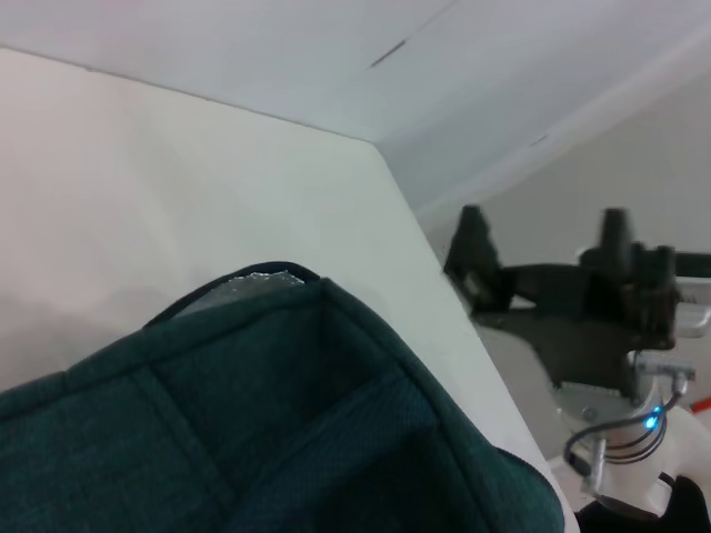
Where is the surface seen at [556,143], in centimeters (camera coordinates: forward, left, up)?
(138.9, -42.3, 25.8)

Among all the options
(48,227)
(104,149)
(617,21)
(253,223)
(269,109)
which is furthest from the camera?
(617,21)

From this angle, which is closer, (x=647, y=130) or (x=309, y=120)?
(x=309, y=120)

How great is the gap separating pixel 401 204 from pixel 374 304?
0.845 feet

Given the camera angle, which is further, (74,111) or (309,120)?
(309,120)

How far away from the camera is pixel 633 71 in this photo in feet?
3.72

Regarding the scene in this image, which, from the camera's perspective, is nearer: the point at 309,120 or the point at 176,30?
the point at 176,30

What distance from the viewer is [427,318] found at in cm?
80.6

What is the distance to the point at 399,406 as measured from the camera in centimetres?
23.2

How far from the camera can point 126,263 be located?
1.422 ft

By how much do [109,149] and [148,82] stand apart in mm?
99

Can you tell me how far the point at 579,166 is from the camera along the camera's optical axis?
5.007 feet

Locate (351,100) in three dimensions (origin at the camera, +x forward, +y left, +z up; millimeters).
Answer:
(756, -3, 189)

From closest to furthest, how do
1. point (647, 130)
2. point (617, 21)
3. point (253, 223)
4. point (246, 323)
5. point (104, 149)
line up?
point (246, 323), point (104, 149), point (253, 223), point (617, 21), point (647, 130)

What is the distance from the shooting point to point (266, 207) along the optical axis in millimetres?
616

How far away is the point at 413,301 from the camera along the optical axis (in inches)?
31.30

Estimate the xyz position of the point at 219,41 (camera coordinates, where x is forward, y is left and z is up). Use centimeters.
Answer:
(53.3, 10.1, 17.9)

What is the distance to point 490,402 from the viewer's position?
83.8cm

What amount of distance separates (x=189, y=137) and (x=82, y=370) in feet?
1.19

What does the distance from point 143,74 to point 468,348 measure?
20.62 inches

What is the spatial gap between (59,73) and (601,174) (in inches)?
50.92

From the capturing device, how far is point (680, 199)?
57.71 inches

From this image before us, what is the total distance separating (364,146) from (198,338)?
0.70 m
